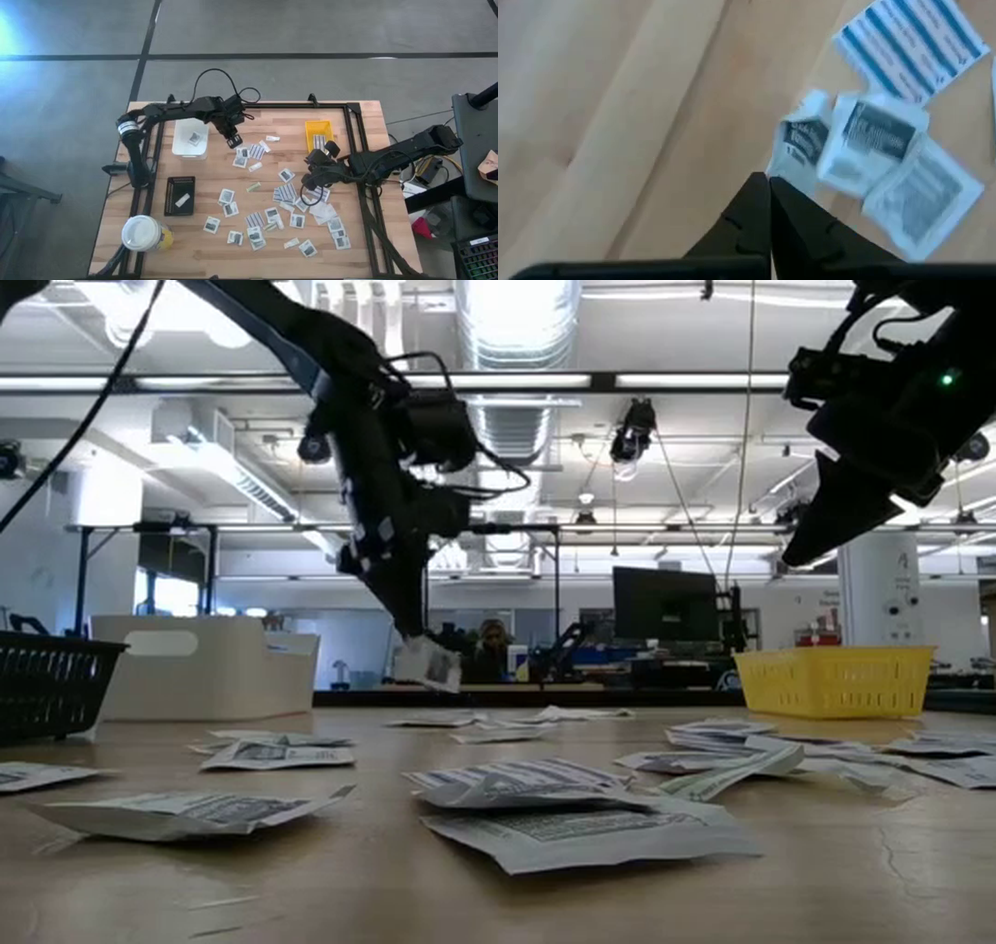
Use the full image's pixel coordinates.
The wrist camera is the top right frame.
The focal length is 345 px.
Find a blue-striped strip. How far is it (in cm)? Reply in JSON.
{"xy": [914, 20], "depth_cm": 18.1}
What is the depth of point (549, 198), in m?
0.17
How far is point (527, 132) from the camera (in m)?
0.17
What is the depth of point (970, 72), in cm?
18.5
